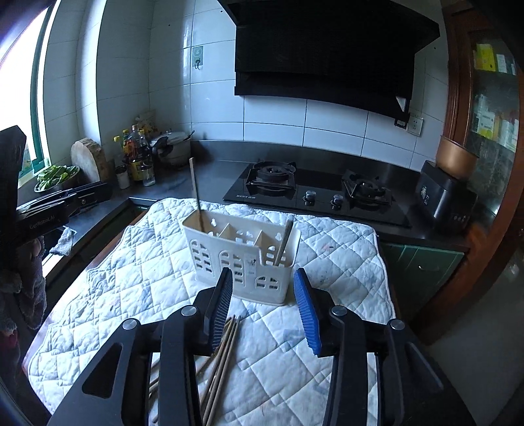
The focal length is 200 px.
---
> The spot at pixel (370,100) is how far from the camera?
733 mm
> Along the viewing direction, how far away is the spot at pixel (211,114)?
1004 mm
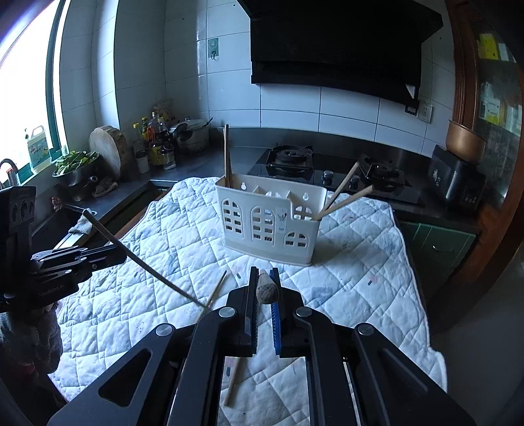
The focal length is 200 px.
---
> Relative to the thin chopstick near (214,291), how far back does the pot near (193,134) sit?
639 mm
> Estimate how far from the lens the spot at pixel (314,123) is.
984 mm
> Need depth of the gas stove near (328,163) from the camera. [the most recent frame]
907 mm
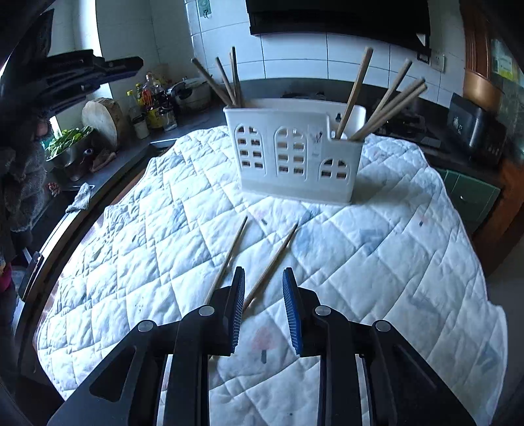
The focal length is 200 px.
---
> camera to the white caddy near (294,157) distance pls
263 mm
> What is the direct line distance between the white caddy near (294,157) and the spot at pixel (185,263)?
204 mm
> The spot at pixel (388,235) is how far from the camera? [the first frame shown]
602 mm
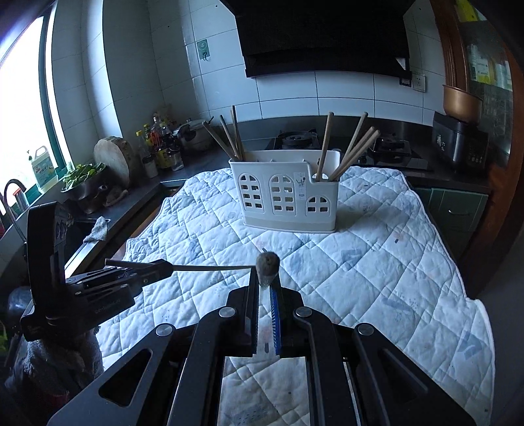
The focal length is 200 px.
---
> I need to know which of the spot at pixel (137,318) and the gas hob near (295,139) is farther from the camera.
the gas hob near (295,139)
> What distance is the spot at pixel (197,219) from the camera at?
476 mm
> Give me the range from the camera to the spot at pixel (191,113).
1118 mm
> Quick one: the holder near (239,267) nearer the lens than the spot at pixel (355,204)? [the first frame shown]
yes
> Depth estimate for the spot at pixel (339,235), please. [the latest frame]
359 mm
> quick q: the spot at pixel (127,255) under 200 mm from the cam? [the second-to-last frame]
no
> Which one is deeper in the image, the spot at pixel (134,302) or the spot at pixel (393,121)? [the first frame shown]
the spot at pixel (393,121)
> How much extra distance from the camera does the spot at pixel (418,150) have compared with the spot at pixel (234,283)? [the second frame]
508 mm
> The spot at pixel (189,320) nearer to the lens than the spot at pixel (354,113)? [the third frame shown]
yes
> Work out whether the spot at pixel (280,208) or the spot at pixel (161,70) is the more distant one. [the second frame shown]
the spot at pixel (161,70)
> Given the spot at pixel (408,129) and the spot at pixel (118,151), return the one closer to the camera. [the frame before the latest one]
the spot at pixel (408,129)
